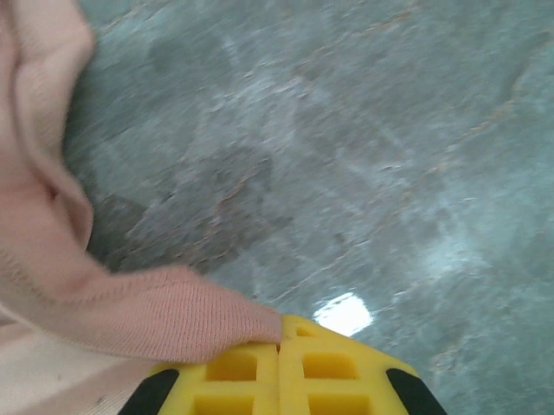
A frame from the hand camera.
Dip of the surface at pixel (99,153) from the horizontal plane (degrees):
0°
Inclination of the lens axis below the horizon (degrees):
81°
